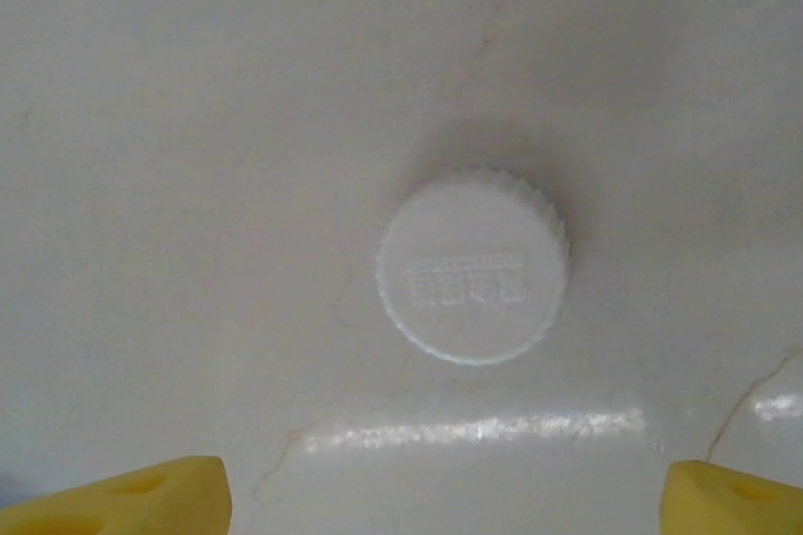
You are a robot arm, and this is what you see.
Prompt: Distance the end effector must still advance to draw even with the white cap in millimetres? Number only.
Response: 41

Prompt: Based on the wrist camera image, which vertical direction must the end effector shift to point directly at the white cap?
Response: up

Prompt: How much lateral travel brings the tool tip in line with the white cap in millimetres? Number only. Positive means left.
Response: -6

